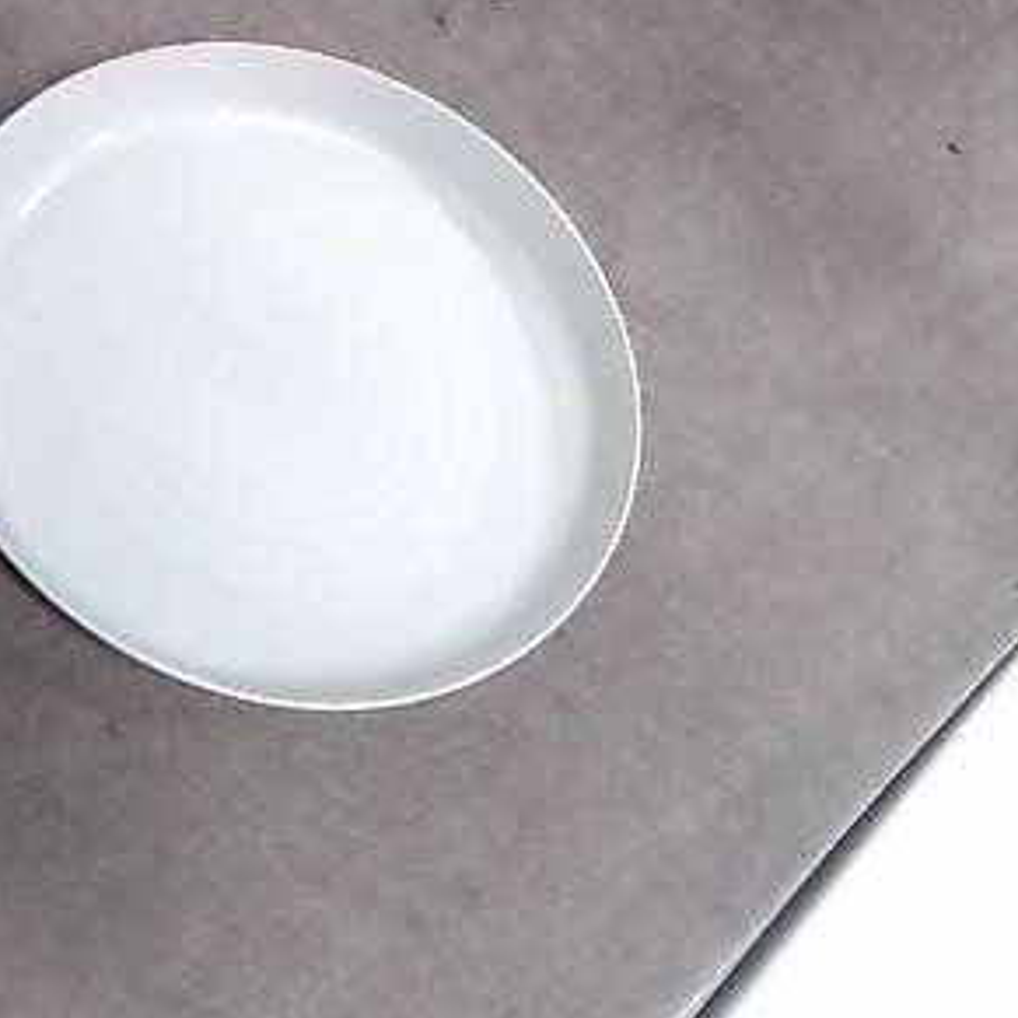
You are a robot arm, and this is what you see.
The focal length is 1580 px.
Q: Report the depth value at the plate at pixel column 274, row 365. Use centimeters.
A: Somewhere near 41.6 cm.
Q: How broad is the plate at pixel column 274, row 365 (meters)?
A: Somewhere near 0.188 m.
